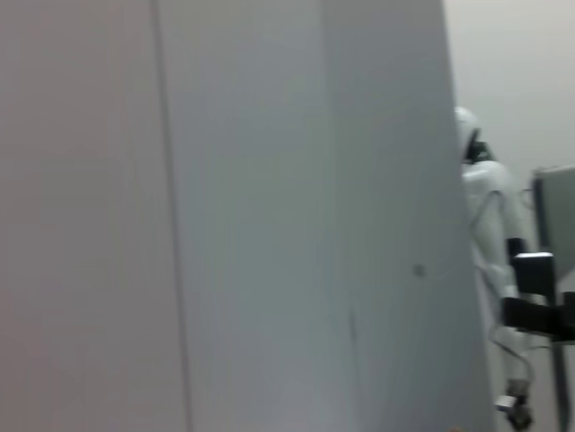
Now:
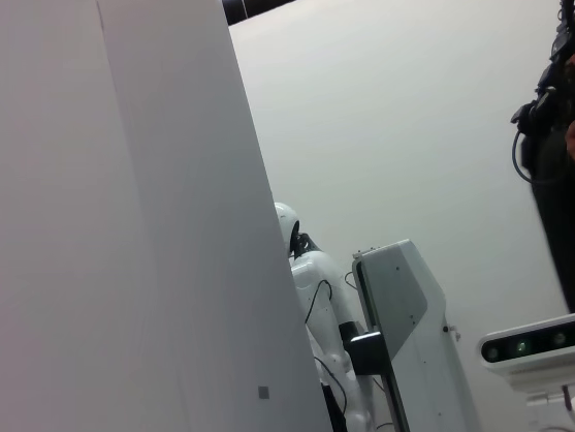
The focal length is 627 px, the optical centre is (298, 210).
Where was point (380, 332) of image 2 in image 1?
[550, 253]
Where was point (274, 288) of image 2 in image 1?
[444, 179]
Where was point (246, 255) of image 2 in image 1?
[421, 142]
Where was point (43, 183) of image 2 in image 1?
[250, 39]
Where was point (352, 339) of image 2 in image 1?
[518, 255]
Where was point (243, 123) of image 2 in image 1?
[438, 10]
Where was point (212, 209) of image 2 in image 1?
[394, 91]
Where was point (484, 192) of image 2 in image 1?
out of view
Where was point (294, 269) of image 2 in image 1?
[466, 175]
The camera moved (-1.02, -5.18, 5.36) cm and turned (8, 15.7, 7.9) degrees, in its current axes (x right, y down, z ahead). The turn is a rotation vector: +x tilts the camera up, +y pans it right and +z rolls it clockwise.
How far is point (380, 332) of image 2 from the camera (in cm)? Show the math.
Match in image 1: (550, 253)
Lens distortion: small
Without the rotation = (550, 253) rotated by (-8, -15.7, -7.9) degrees = (378, 315)
Parallax in y = 315 - 332 = -17 px
Pixels from centre = 315 - 210 = 105 px
Depth = (focal length × move down - pixels from centre × move ahead) / parallax = (627 × (-5.18) - 105 × 5.36) / (-17) = (-3247.86 - 562.8) / (-17) = -3810.66 / (-17) = 224.2 cm
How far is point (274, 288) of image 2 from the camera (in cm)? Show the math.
Match in image 1: (444, 179)
Lens distortion: small
Without the rotation = (444, 179) rotated by (-8, -15.7, -7.9) degrees = (270, 259)
Parallax in y = 259 - 288 = -29 px
Pixels from centre = 259 - 210 = 49 px
Depth = (focal length × move down - pixels from centre × move ahead) / parallax = (627 × (-5.18) - 49 × 5.36) / (-29) = (-3247.86 - 262.64) / (-29) = -3510.5 / (-29) = 121.1 cm
